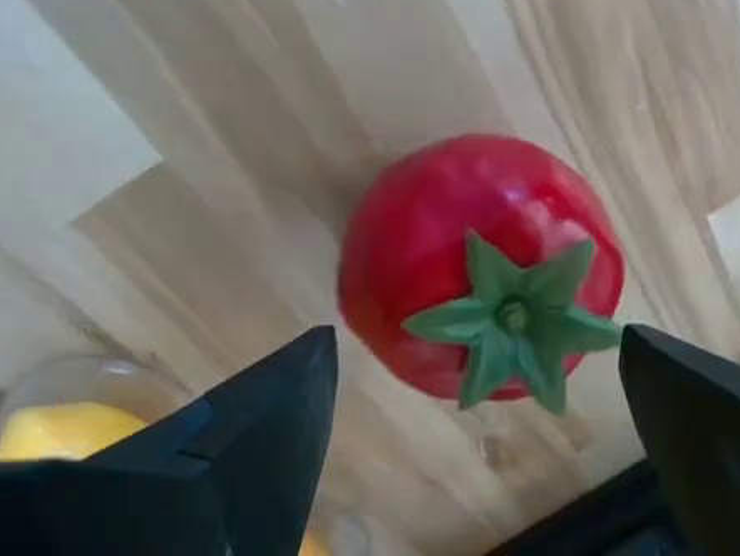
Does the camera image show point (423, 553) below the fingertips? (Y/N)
Y.
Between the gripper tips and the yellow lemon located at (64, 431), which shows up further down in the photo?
The yellow lemon located at (64, 431) is further down in the photo.
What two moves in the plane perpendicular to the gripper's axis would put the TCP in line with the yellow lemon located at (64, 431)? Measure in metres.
The sideways and vertical offset from the gripper's axis to the yellow lemon located at (64, 431) is 0.119 metres to the left and 0.046 metres down.
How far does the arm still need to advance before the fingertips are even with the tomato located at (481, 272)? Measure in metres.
Roughly 0.011 metres ahead of the tips.
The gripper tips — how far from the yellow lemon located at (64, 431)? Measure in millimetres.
The yellow lemon located at (64, 431) is 131 millimetres away.
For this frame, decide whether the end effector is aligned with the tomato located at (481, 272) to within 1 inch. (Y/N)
Y
